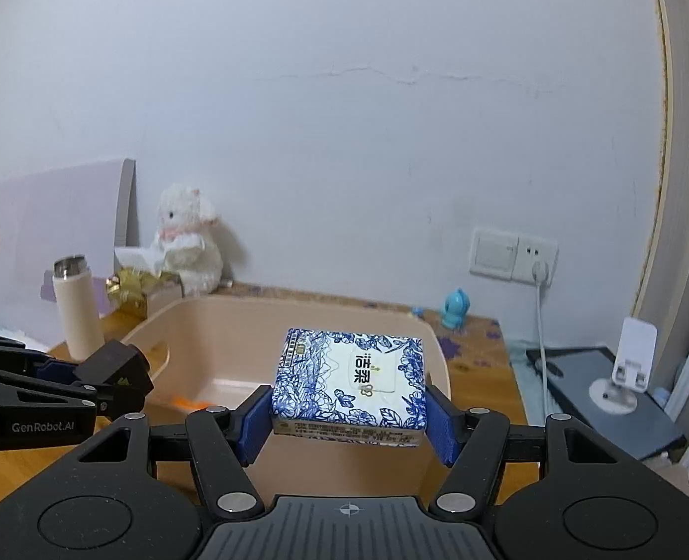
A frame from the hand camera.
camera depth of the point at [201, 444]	75 millimetres.
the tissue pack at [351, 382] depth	133 millimetres.
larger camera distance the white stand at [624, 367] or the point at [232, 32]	The point at [232, 32].
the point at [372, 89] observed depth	627 millimetres.
